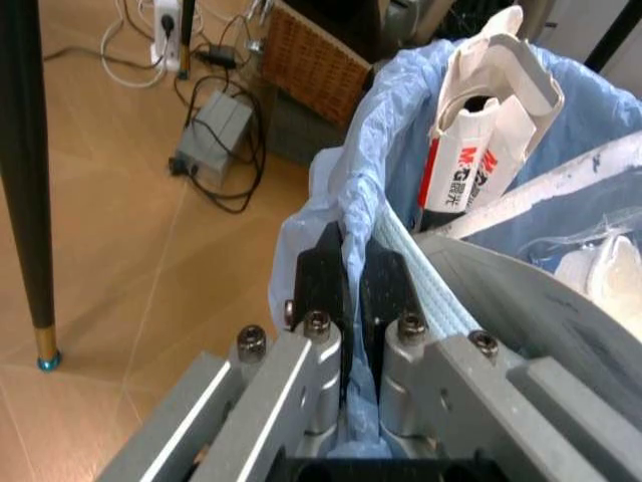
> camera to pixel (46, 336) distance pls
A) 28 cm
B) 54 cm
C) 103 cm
B) 54 cm
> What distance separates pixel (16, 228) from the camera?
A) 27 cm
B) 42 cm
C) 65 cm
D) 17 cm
B) 42 cm
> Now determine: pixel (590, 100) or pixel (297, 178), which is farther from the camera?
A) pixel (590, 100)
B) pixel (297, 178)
B) pixel (297, 178)
